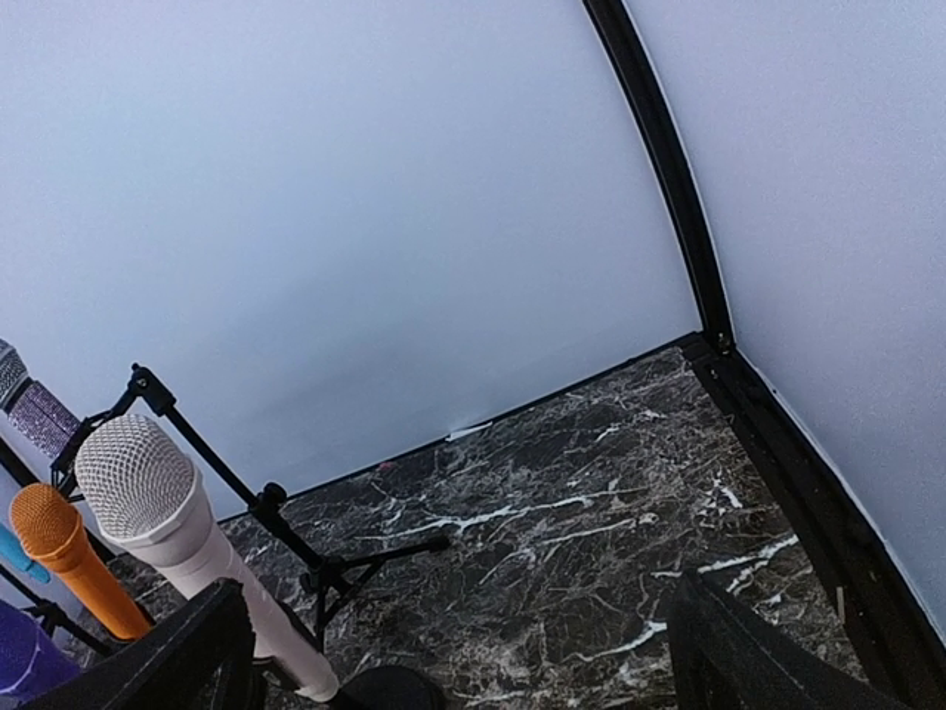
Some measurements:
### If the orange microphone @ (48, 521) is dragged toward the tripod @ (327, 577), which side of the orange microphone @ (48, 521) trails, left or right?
left

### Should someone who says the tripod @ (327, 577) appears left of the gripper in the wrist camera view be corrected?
no

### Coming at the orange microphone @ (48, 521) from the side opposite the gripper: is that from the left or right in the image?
left

